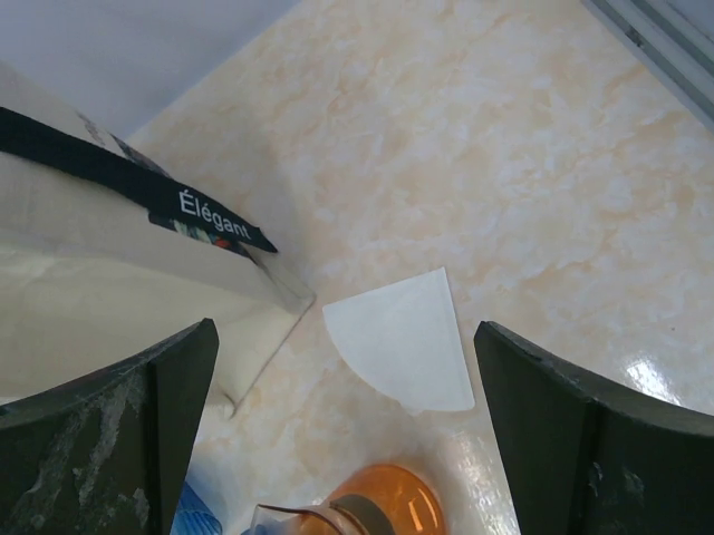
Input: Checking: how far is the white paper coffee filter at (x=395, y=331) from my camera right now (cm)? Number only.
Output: 37
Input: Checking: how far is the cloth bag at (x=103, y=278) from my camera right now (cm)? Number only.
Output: 28
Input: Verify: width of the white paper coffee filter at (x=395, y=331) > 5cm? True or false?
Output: true
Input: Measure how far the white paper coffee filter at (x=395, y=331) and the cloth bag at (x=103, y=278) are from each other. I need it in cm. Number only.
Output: 22
